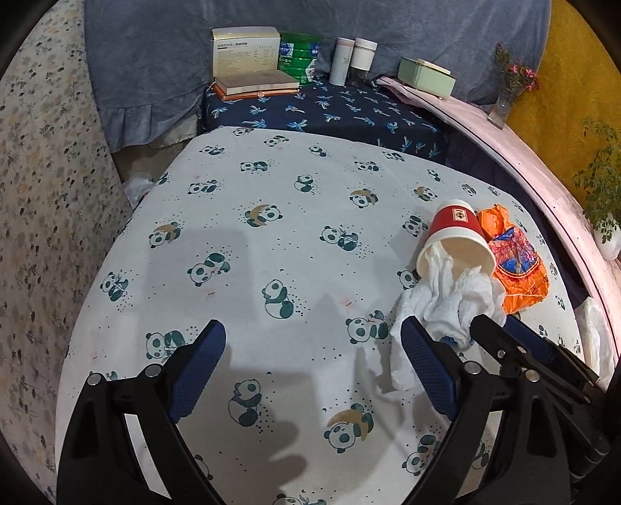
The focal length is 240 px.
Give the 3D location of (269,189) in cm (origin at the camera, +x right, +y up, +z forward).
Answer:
(-4.6, 6.9, 25.5)

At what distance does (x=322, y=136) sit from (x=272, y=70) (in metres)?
0.467

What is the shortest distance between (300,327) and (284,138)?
28.3 cm

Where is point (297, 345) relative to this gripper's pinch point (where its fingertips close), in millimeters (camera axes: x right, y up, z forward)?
(-9, -31, 28)

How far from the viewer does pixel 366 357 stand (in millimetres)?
158

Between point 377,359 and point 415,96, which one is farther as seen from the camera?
point 415,96

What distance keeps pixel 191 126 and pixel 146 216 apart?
58.5 cm

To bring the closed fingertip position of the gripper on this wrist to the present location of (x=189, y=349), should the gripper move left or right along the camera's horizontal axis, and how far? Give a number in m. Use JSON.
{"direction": "left", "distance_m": 0.049}

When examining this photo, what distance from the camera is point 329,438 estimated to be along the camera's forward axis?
0.395ft

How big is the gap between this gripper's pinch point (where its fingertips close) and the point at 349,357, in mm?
56

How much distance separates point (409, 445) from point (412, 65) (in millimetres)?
972

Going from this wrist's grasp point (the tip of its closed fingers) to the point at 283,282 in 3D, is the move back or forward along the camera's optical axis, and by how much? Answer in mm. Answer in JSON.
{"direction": "forward", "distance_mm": 58}

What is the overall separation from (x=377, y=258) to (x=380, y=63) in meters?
0.885

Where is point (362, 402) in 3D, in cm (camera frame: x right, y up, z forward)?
(3.5, -10.3, 13.8)

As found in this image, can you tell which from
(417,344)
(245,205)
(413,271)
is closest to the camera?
(417,344)

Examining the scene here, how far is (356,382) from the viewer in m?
0.146

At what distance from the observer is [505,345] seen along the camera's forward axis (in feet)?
0.319

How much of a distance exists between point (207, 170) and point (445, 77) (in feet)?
2.841

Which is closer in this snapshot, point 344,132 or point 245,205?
point 245,205

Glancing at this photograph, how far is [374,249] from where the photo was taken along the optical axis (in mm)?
221

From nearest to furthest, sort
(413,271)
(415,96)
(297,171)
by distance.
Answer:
(413,271) < (297,171) < (415,96)

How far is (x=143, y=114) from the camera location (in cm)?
46.6

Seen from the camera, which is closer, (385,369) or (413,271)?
(385,369)

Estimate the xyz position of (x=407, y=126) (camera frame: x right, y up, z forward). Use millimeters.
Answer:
(265, 347, 552)

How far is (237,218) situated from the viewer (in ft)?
0.736

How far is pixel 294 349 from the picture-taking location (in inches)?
6.16

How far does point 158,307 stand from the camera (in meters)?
0.157
